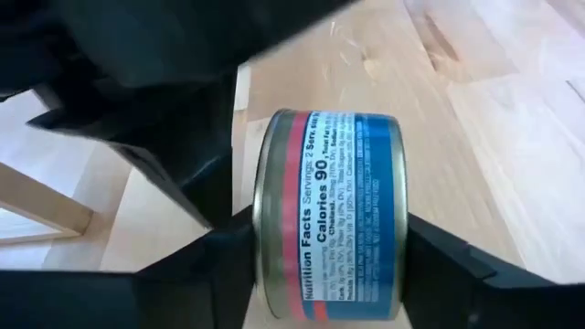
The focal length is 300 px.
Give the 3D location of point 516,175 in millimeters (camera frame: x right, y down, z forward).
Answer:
(114, 4, 151)

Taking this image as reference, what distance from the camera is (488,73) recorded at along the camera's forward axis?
0.621 ft

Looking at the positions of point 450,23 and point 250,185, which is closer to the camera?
point 250,185

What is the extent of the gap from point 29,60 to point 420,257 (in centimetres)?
11.4

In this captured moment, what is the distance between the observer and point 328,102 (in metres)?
0.209

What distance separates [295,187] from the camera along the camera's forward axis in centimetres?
8.5

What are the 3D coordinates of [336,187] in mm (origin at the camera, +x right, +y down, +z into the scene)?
(12, 6, 84)

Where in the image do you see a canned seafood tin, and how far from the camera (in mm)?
[330, 215], 82 mm

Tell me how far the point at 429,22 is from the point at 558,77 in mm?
97

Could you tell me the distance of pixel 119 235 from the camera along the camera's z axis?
7.46 inches

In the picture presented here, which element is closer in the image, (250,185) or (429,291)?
(429,291)

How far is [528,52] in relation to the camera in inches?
7.51

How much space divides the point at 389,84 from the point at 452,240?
151mm

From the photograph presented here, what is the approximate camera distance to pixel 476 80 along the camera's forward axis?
0.619ft

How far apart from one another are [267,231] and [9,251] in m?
0.229

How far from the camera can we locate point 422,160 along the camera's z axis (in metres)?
0.168

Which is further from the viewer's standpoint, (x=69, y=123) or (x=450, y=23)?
(x=450, y=23)

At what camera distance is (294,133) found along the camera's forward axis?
0.093 metres
